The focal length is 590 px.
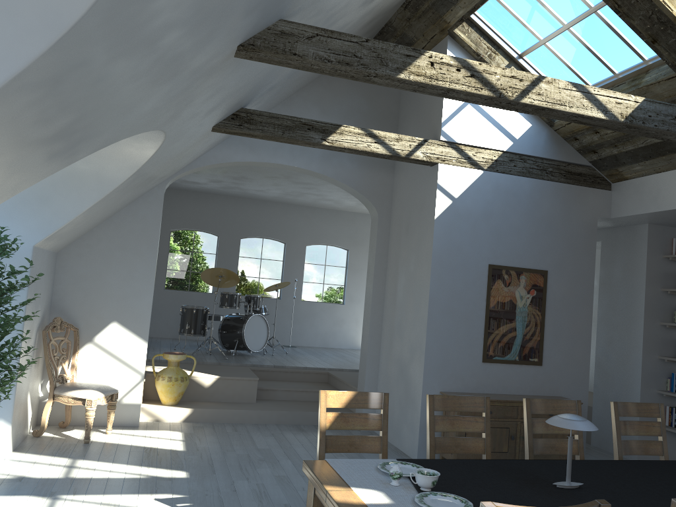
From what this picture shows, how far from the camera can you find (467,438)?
3945mm

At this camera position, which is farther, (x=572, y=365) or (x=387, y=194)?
(x=387, y=194)

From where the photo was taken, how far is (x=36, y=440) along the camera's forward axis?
5552 millimetres

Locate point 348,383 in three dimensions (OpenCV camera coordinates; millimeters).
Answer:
(135, 1724, 7739)

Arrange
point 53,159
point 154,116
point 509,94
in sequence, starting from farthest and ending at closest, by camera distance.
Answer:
1. point 509,94
2. point 154,116
3. point 53,159

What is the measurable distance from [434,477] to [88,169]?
3901 millimetres

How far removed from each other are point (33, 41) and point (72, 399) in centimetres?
443

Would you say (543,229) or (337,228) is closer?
(543,229)

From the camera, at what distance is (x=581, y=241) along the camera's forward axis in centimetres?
664

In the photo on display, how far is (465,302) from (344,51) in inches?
128

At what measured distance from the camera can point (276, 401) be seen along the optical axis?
775 centimetres

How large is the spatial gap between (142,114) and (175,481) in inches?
115

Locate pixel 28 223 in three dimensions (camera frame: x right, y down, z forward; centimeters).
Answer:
(-271, -26, 511)

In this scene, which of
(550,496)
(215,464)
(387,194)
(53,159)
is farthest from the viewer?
(387,194)

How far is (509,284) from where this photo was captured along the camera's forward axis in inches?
250

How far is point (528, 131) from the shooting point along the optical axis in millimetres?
6505

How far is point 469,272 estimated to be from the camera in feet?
20.4

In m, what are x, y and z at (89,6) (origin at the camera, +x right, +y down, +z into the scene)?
(-0.86, -0.86, 2.03)

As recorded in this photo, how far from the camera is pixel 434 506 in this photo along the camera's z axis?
2488mm

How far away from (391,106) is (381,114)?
175 millimetres

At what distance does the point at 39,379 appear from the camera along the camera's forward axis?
6.00 metres

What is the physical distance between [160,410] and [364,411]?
2.40 metres

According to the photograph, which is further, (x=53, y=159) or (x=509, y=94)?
(x=509, y=94)
